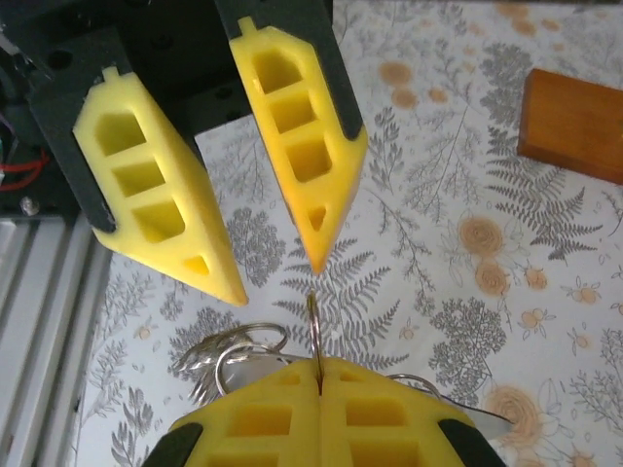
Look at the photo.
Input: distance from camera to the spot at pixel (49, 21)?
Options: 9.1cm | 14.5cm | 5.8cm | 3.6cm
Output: 9.1cm
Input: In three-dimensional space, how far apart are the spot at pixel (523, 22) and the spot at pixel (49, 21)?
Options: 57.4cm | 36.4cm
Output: 57.4cm
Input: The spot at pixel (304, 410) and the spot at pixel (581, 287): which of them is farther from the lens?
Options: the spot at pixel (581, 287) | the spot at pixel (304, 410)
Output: the spot at pixel (581, 287)
